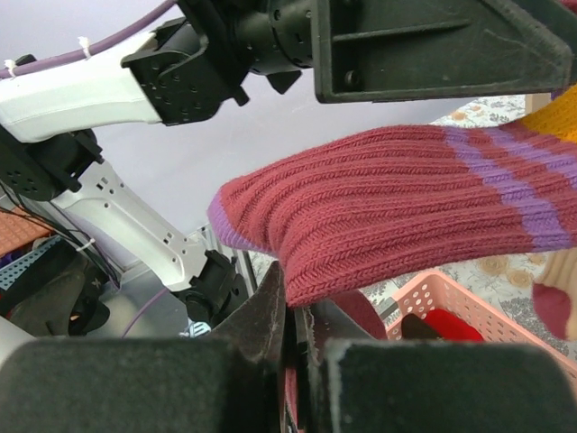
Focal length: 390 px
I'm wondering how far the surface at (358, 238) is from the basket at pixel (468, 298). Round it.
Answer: Approximately 39 cm.
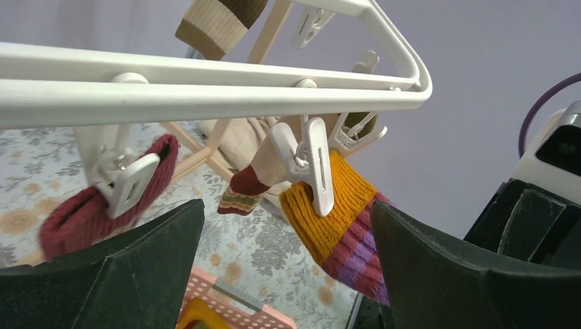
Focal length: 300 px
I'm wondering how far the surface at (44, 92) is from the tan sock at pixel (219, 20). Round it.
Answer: Approximately 36 cm.
